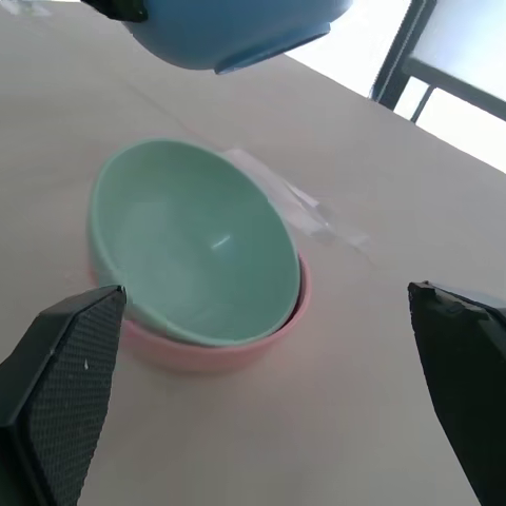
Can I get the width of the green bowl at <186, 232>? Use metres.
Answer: 0.131 m
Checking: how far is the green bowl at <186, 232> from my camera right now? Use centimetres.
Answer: 28.8 cm
